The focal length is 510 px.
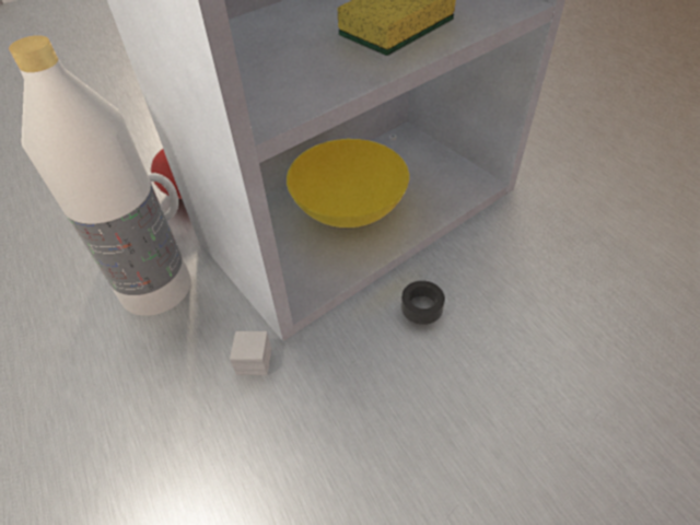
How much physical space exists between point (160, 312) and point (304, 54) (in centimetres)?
34.1

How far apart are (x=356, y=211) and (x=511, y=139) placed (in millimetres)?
224

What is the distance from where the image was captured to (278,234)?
66.9cm

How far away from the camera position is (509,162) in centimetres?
69.3

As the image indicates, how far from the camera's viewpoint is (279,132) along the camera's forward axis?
40.0cm

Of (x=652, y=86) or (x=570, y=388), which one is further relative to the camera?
(x=652, y=86)

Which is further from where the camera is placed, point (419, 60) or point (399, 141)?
point (399, 141)

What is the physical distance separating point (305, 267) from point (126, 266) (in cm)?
20.3

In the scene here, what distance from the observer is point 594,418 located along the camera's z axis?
0.509 m

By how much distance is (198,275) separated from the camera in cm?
65.0

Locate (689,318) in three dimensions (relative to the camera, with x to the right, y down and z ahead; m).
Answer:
(0.387, 0.064, 0.582)

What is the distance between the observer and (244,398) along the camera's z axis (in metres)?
0.536

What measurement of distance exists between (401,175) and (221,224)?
25.8 centimetres

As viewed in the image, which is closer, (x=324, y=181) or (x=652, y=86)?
(x=324, y=181)

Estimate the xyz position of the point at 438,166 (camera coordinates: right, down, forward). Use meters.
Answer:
(0.129, -0.140, 0.748)

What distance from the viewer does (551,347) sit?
0.564 m

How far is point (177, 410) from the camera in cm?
53.0
